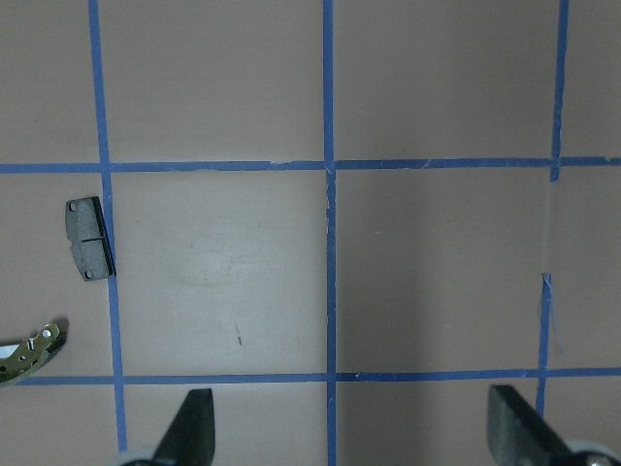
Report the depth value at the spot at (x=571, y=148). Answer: approx. 48.0 cm
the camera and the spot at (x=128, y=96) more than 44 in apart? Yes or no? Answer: no
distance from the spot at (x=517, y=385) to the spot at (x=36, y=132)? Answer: approx. 59.7 cm
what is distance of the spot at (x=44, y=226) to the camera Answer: approx. 48.5 cm
